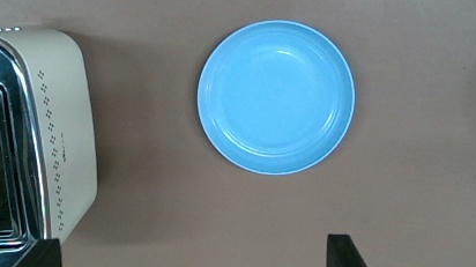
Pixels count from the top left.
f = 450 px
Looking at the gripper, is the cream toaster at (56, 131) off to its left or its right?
left
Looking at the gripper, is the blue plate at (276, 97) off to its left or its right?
right
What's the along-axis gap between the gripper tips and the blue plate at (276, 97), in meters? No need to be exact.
approximately 0.42 m
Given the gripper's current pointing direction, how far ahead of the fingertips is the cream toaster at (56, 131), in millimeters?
approximately 291 mm
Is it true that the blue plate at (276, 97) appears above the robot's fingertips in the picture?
yes
